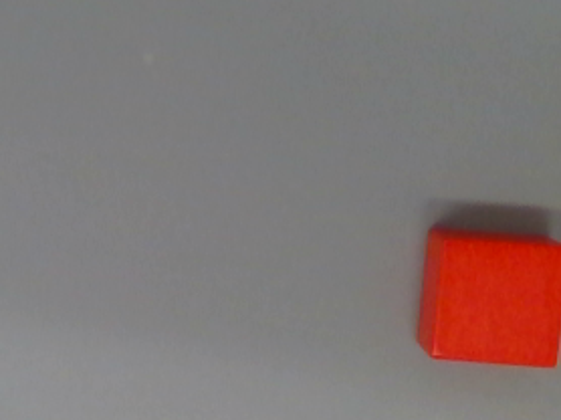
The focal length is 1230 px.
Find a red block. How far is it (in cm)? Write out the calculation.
Location: (493, 285)
Opposite edges: (488, 362), (499, 236)
Size in the image = √((499 - 488)² + (362 - 236)²) = 126 px
Real size ≈ 4.5 cm
Distance = focal length × real size / size in the image = 1230 × 4.5 / 126 = 43.9 cm
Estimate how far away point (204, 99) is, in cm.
44.4
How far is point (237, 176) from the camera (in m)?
0.45
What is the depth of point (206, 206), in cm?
45.0
